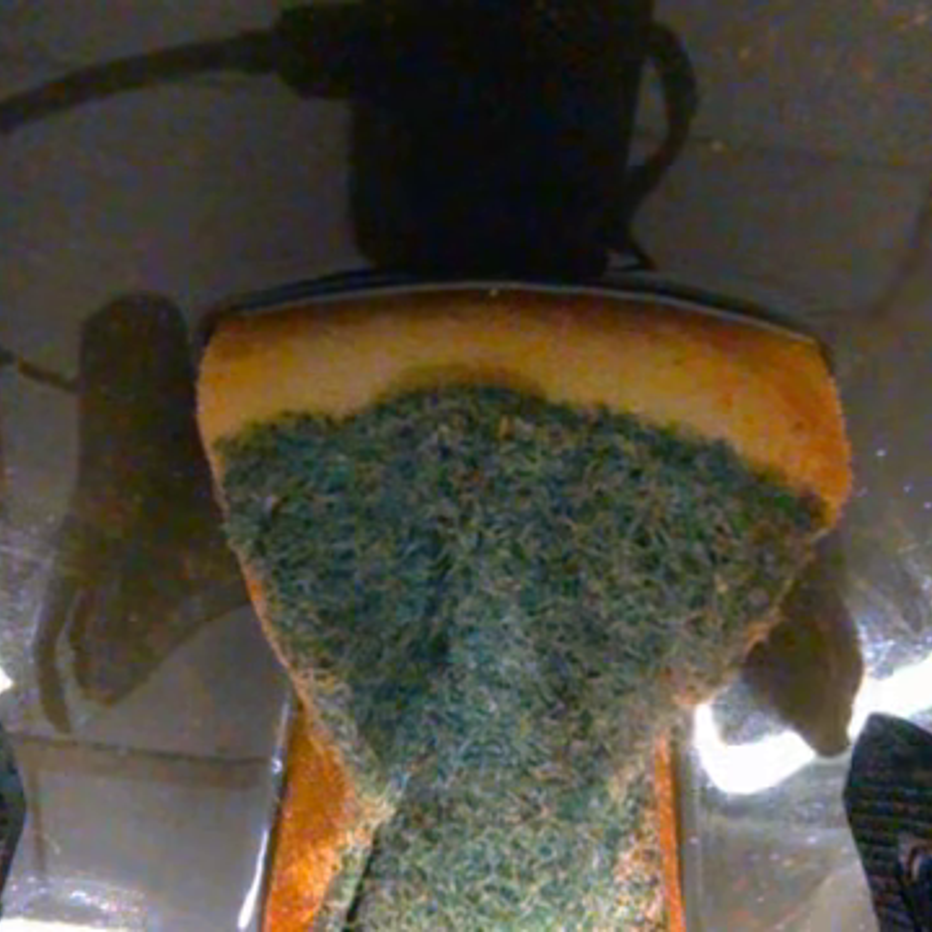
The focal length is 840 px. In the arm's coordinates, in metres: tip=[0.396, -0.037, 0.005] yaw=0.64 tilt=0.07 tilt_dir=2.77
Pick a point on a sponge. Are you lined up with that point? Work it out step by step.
Sponge: at (519, 596)
Going straight down, the gripper lands at: (428, 762)
Error right in the image ~ 0.008 m
Error up in the image ~ 0.028 m
Image right, in the arm's axes = (cos(yaw), sin(yaw)) = (cos(0.64), sin(0.64)) = (0.802, 0.597)
Image up, in the arm's axes = (-sin(yaw), cos(yaw)) = (-0.597, 0.802)
Move = error right * image right + error up * image up = 0.008 * (0.802, 0.597) + 0.028 * (-0.597, 0.802) = (-0.010, 0.027) m
New position = tip + move = (0.396, -0.037) + (-0.010, 0.027) = (0.386, -0.010) m
Distance to move = sqrt((-0.010)**2 + 0.027**2) = 0.029 m
Lined up (within 0.02 m)? 0.029 >= 0.02, so no
